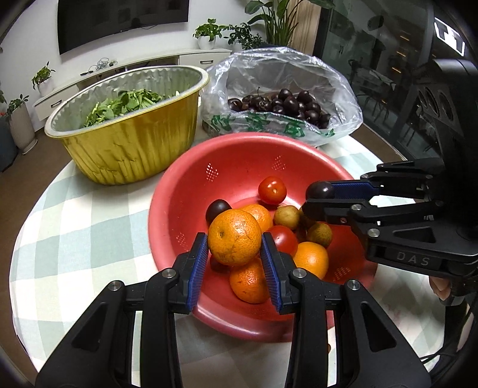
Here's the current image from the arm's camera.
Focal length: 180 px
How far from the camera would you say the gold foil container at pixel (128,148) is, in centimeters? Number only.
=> 16.7
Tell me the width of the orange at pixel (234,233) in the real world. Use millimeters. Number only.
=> 34
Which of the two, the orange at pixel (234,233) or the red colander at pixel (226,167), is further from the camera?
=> red colander
